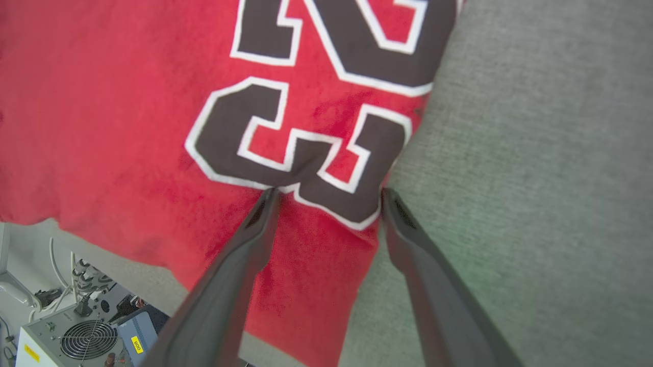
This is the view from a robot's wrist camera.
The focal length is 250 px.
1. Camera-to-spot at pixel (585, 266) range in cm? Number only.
8.8
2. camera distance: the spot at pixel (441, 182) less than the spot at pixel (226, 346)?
no
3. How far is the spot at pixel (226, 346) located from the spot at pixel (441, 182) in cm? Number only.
8.9
